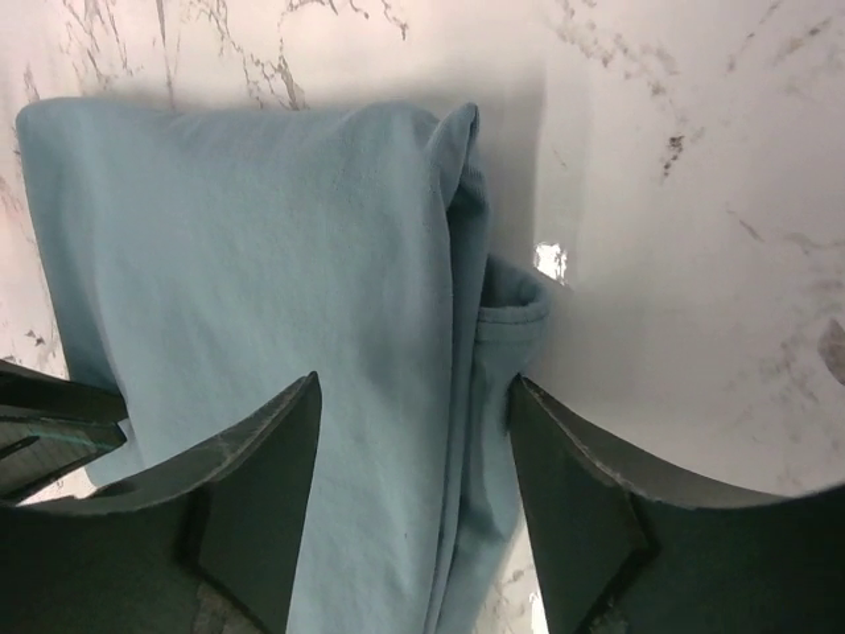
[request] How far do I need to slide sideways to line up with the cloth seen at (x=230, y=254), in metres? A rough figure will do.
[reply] Left 0.06 metres.
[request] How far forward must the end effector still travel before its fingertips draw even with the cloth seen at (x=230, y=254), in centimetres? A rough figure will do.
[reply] About 5 centimetres.
